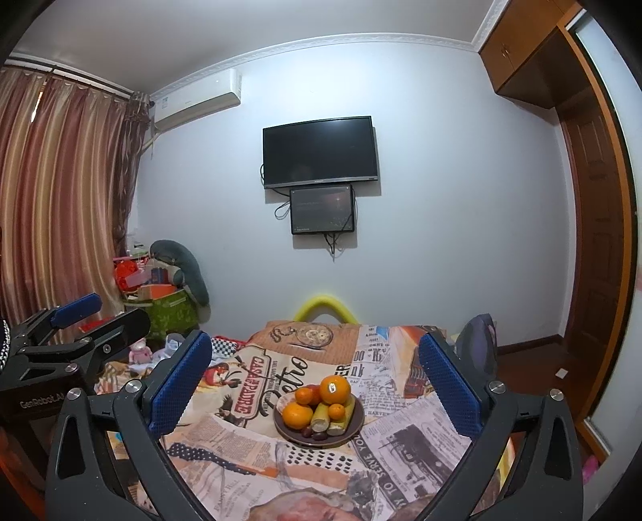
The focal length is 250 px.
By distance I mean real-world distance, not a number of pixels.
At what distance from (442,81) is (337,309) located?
5.976ft

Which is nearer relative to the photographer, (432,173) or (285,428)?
(285,428)

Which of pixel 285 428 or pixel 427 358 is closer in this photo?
pixel 427 358

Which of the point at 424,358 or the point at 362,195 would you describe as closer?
the point at 424,358

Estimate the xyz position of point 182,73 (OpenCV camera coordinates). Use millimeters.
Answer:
(-1144, -1688, 1447)

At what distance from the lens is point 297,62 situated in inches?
55.20

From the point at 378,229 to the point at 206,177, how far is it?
1.293 meters

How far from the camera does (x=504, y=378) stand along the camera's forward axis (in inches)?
46.32

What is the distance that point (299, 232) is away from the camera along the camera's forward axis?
1.508 meters

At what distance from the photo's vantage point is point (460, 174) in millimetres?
1333

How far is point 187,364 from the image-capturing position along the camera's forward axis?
0.295ft

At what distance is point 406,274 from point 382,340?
83.4 centimetres

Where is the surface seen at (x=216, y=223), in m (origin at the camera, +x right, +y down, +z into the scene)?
(-0.705, -0.304, 1.686)

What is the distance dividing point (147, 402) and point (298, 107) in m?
1.808

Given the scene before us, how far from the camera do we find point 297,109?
146.7 centimetres

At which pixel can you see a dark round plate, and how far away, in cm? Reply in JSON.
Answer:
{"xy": [356, 415], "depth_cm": 45.2}

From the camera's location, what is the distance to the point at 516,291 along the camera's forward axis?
4.426ft

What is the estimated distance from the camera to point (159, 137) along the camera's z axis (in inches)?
67.26
